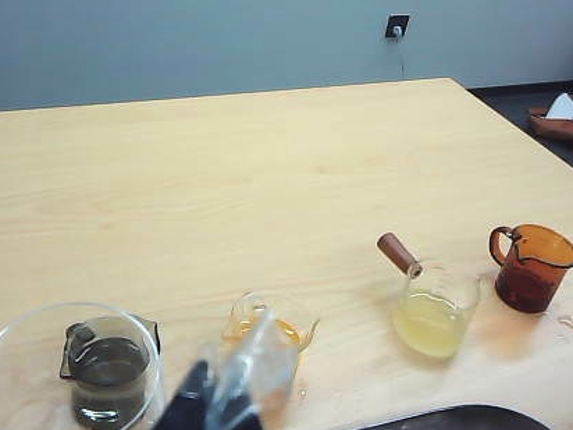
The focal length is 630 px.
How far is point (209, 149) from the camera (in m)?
0.739
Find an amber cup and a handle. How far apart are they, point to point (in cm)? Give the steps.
Amber cup: pixel (537, 260), depth ≈ 55.2 cm
Handle: pixel (390, 244), depth ≈ 56.9 cm
Gap across the image ≈ 12.5 cm
Depth gap = 56.9 - 55.2 = 1.7 cm
Distance = √(gap across the image² + depth gap²) = √(12.5² + 1.7²) = 12.6 cm
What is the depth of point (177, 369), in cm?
47.5
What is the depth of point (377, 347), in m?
0.521
